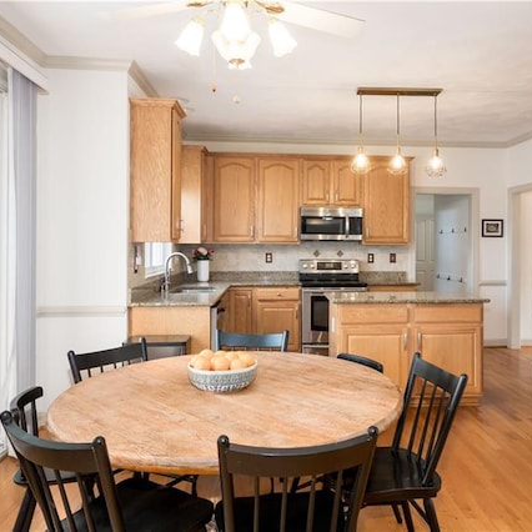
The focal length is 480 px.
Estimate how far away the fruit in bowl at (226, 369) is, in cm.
178.2
